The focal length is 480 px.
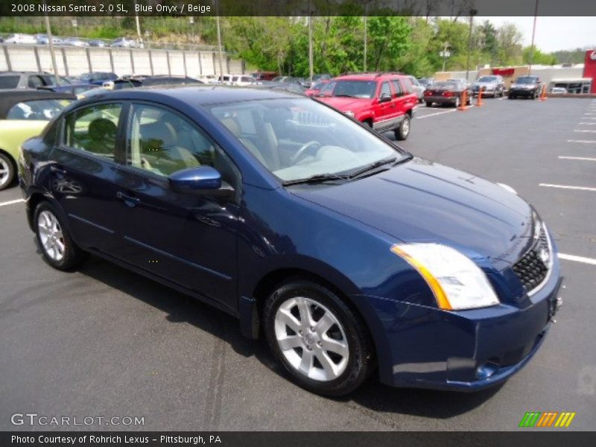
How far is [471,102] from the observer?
97.9 ft

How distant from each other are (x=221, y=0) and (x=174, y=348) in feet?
201

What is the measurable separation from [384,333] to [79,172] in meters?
2.77

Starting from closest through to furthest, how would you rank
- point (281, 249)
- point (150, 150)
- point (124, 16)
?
point (281, 249) → point (150, 150) → point (124, 16)

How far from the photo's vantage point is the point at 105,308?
12.3 ft

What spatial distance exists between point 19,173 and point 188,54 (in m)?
55.4

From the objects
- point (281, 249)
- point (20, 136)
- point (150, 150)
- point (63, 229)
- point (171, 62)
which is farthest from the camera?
point (171, 62)

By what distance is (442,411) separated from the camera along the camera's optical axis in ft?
8.49

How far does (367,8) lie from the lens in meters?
46.7

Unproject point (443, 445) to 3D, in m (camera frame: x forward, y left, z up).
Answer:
(2.35, -0.72, -1.10)

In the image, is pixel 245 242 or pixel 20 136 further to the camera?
pixel 20 136

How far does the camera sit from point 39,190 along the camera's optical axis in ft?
14.0

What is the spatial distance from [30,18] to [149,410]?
7476cm

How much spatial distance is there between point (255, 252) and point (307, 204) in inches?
16.3

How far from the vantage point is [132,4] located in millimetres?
60344

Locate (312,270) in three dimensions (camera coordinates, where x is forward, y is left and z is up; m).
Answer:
(2.47, -0.08, -0.24)

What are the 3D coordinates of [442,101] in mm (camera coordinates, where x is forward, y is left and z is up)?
(25922, -7871, 6616)

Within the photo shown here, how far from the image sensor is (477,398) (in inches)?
105

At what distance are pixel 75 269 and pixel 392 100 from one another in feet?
32.8

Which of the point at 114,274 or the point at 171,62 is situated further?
the point at 171,62

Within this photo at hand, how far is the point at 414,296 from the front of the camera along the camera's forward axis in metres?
2.25

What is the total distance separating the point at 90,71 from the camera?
146ft

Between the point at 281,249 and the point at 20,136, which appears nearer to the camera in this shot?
the point at 281,249
